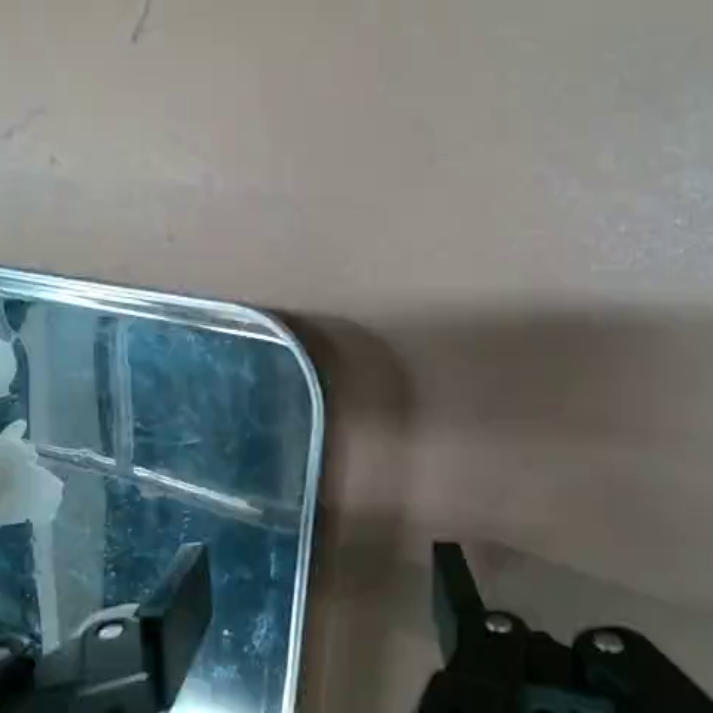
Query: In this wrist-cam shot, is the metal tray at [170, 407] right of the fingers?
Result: Nope
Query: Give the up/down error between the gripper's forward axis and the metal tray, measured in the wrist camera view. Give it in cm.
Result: 3.4 up
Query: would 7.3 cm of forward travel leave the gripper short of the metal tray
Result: Nope
